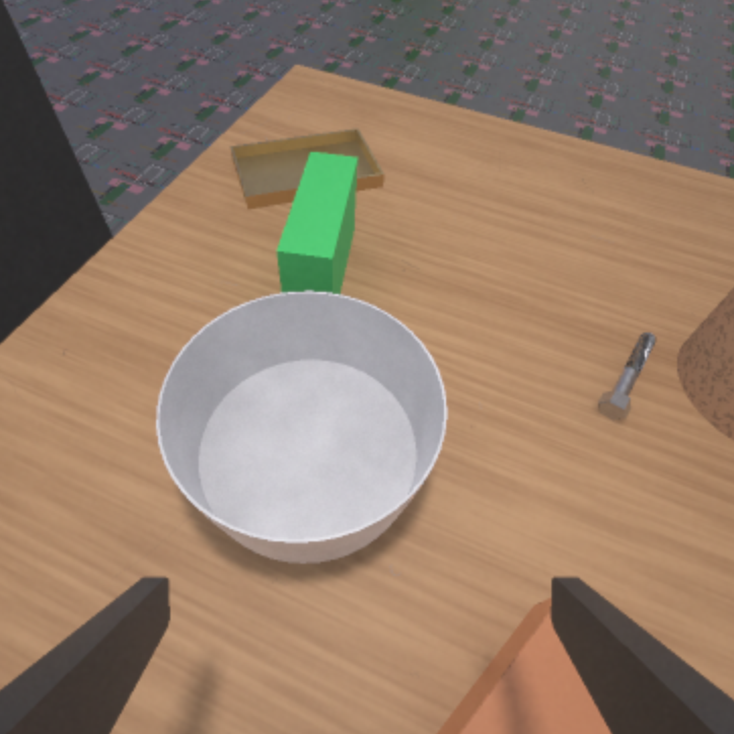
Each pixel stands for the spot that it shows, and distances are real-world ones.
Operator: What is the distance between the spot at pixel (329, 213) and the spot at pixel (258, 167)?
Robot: 12.9 centimeters
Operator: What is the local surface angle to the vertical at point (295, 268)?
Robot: 0 deg
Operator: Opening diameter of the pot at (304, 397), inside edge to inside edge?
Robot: 10.5 centimeters
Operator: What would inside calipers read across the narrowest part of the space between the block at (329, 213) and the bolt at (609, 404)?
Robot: 13.8 centimeters
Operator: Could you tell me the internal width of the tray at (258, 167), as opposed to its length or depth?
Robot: 5.2 centimeters
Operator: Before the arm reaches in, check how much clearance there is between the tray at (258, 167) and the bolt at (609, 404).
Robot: 18.5 centimeters
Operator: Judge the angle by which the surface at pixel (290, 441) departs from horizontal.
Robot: 0 deg
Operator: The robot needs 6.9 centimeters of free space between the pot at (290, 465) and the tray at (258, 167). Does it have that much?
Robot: yes
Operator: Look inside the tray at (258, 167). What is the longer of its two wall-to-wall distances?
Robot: 8.8 centimeters
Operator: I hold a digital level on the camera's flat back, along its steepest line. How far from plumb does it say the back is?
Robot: 55 deg
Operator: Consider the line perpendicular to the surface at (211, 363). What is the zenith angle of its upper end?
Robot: 84 deg
